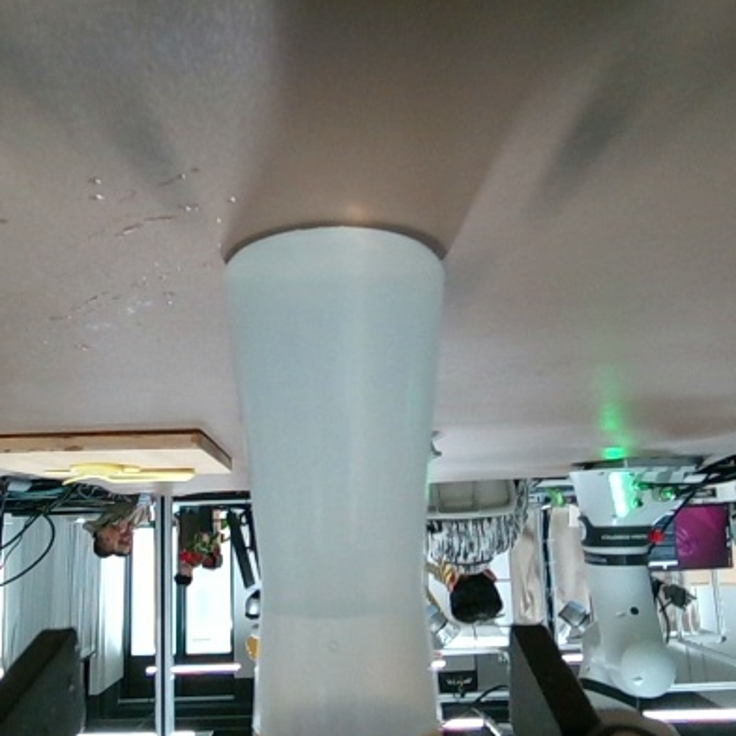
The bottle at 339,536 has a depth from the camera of 19.6 cm.
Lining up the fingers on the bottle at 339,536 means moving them 1.0 cm to the right and 1.1 cm up.
